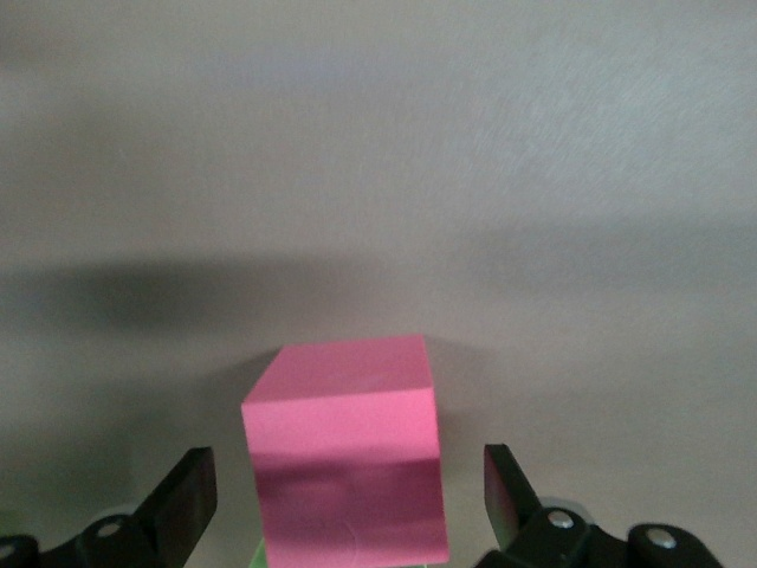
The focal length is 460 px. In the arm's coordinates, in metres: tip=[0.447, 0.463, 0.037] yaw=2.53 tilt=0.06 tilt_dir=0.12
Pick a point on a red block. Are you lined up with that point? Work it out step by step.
Red block: at (344, 456)
Where the gripper would land: (351, 452)
Offset right in the image ≈ 0.001 m
Offset up in the image ≈ 0.014 m
Image right, in the arm's axes = (cos(yaw), sin(yaw)) = (cos(2.53), sin(2.53)) = (-0.819, 0.574)
Image up, in the arm's axes = (-sin(yaw), cos(yaw)) = (-0.574, -0.819)
Move = offset right × image right + offset up × image up = 0.001 × (-0.819, 0.574) + 0.014 × (-0.574, -0.819) = (-0.009, -0.011) m
Goal = tip + move = (0.447, 0.463) + (-0.009, -0.011) = (0.438, 0.452) m
Length of the move = √((-0.009)² + (-0.011)²) = 0.014 m
Lined up (within 0.02 m)? 0.014 < 0.02, so yes
